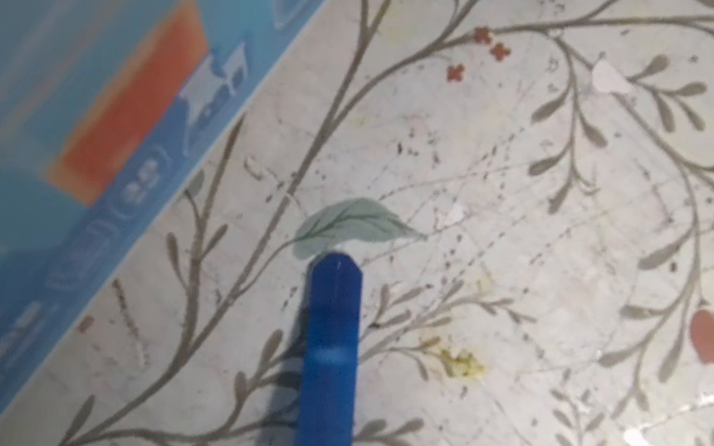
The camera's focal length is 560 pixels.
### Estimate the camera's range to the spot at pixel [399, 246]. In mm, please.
About 120 mm

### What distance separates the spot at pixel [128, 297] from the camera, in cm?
About 11.4 cm

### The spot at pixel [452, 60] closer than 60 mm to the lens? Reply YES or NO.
NO

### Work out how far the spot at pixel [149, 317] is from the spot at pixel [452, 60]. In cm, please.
About 8.3 cm

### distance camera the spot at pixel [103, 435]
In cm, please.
About 10.8 cm

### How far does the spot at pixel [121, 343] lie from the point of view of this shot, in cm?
About 11.2 cm

